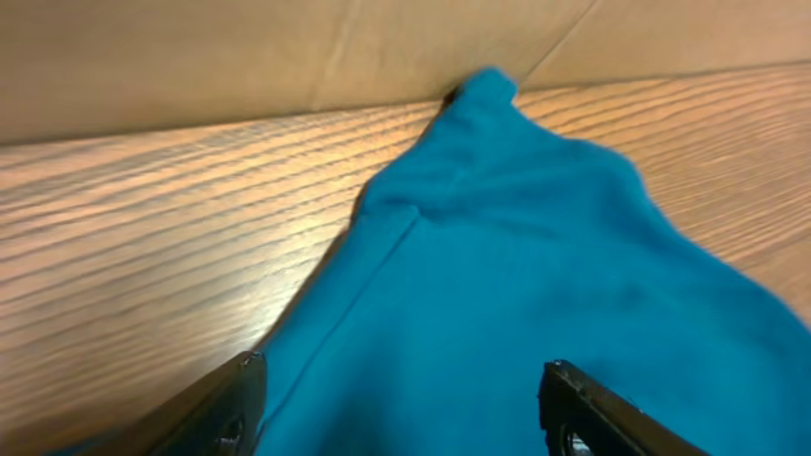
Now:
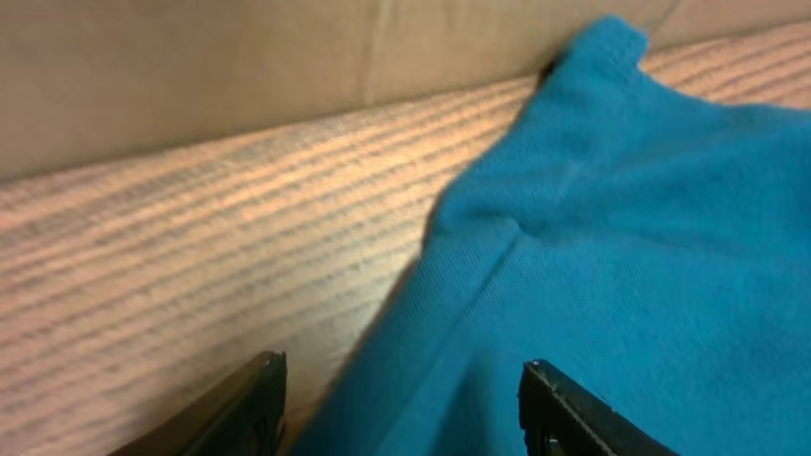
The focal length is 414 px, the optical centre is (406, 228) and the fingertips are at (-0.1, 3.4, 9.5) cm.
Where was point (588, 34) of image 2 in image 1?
[478, 79]
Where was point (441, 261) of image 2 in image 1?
[364, 233]
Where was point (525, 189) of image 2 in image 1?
[425, 186]
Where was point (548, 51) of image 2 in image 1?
[450, 84]
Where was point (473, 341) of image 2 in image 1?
[383, 289]
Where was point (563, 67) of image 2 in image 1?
[459, 101]
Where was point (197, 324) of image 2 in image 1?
[178, 269]
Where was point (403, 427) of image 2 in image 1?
[333, 343]
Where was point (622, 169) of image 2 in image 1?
[492, 177]
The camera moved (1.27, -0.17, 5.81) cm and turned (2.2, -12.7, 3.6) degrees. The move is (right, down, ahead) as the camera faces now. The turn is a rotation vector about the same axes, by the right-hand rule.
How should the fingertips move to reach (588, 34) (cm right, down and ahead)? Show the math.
In image 1: (478, 79)
Lens distortion: small
Without the rotation = (478, 79) rotated by (-2.2, 12.7, -3.6) degrees = (566, 81)
Parallax in y = 81 - 34 = 47 px
Pixels from centre = 81 - 228 = -147 px
Depth = (focal length · move down - pixels from centre · move ahead) / parallax = (414 · (-0.17) - (-147) · 5.81) / 47 = (-70.38 - (-854.07)) / 47 = 783.69 / 47 = 16.7 cm
Right of the camera = (x - centre x) · depth / focal length = (588 - 406) · 16.7 / 414 = 7.3 cm
Down from the camera = (y - centre y) · depth / focal length = (34 - 228) · 16.7 / 414 = -7.8 cm
From the fingertips = (right, down, depth) - fingertips = (7.3, -7.8, 16.7) - (-0.1, 3.4, 9.5) = (7.4, -11.2, 7.2) cm
Is that point where the fingertips would close? no
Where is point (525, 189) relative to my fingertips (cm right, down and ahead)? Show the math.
In image 1: (425, 186)
Lens distortion: small
Without the rotation = (425, 186) rotated by (-2.2, 12.7, -3.6) degrees = (517, 197)
Parallax in x = 517 - 525 = -8 px, too small to triangulate
Estimated depth ≈ 14.2 cm
Right of the camera = (x - centre x) · depth / focal length = (525 - 406) · 14.2 / 414 = 4.1 cm
Down from the camera = (y - centre y) · depth / focal length = (189 - 228) · 14.2 / 414 = -1.3 cm
From the fingertips = (right, down, depth) - fingertips = (4.1, -1.3, 14.2) - (-0.1, 3.4, 9.5) = (4.2, -4.7, 4.7) cm
Is that point where the fingertips would close? no
